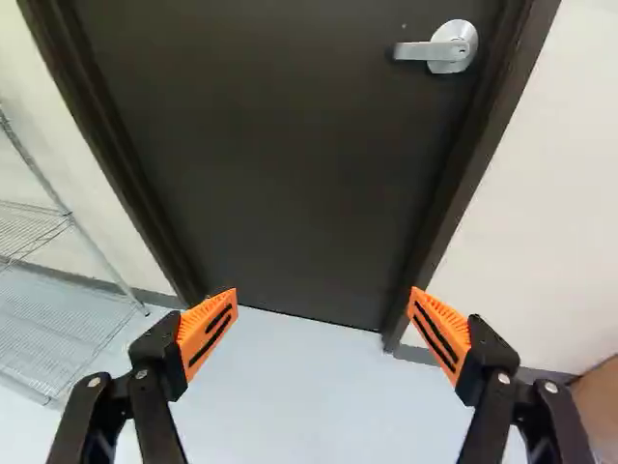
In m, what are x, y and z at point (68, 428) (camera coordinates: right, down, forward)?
(-0.092, 0.069, 0.080)

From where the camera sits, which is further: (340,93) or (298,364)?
(298,364)

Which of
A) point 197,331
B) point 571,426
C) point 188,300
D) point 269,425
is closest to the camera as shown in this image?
point 571,426

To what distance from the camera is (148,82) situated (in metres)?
0.564

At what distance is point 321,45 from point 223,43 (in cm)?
21.0

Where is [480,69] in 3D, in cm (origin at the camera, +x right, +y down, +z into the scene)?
(29.9, -31.8, 41.2)

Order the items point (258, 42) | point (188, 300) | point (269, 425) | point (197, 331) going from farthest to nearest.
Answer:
point (188, 300) > point (269, 425) > point (258, 42) > point (197, 331)

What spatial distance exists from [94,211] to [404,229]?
1.082 metres

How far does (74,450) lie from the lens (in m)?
0.074

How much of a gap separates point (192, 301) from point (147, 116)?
757 mm

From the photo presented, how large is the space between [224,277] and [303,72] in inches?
32.54

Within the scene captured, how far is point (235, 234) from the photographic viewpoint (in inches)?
32.57

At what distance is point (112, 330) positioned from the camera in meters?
0.958

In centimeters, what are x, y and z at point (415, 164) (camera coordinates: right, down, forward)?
(23.6, -18.6, 54.9)

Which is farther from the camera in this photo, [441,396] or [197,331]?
[441,396]

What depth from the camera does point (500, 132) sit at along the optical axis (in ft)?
1.324

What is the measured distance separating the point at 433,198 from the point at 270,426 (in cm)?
84.3

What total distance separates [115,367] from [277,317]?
0.625 m

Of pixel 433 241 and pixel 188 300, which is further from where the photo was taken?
pixel 188 300

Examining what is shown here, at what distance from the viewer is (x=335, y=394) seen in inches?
31.74

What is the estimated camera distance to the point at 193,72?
527 millimetres

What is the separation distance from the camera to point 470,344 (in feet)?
0.379

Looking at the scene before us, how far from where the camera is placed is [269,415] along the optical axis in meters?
0.755
